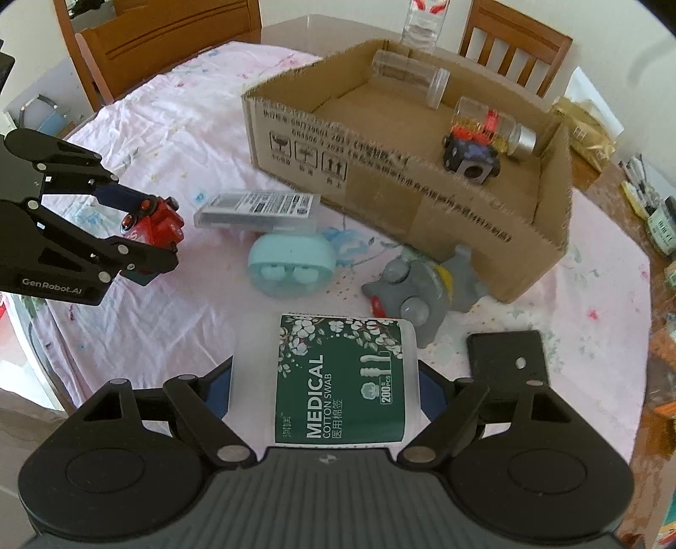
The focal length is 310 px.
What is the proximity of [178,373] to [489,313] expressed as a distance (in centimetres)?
22.4

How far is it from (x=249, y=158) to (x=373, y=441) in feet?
0.854

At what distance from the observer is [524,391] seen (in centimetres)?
7.5

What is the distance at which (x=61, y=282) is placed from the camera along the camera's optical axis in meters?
0.106

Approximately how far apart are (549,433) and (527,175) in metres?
0.322

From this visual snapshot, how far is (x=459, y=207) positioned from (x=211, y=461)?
0.181 m

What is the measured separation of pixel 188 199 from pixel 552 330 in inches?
12.95

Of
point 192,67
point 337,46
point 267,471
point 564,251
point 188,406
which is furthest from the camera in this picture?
point 337,46

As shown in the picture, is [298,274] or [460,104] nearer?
[298,274]

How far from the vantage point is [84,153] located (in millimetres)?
157

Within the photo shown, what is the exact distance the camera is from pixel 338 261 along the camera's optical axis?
0.748ft

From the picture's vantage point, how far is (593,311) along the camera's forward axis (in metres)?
0.222

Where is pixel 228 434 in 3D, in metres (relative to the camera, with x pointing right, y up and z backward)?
(-0.022, -0.032, -0.063)

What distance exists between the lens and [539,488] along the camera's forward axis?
3.8 centimetres

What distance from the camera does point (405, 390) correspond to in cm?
11.7

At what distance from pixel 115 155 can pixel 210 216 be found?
0.194 m

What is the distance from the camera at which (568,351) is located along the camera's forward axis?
203mm

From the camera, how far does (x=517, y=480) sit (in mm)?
42

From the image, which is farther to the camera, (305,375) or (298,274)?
(298,274)

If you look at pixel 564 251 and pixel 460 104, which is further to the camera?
pixel 460 104

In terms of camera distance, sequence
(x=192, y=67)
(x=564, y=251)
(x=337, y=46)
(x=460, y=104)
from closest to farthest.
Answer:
(x=564, y=251)
(x=460, y=104)
(x=192, y=67)
(x=337, y=46)

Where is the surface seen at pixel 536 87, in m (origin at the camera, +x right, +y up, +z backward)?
(0.770, 0.745, -0.781)

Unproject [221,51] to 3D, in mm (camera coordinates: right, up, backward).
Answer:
(-182, 412, -404)
